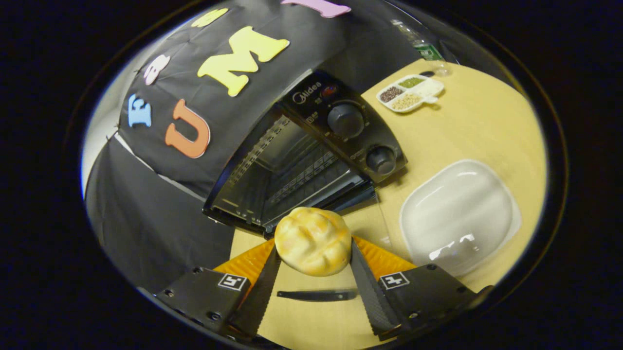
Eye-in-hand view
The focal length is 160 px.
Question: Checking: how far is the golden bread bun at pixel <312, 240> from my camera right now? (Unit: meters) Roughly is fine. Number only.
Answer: 0.11

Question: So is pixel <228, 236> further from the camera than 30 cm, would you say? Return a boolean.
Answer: True

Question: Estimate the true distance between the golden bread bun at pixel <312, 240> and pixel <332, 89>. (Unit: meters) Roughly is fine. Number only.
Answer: 0.15

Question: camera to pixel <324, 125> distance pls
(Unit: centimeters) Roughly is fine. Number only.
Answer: 15

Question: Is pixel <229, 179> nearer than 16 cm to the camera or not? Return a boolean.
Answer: False

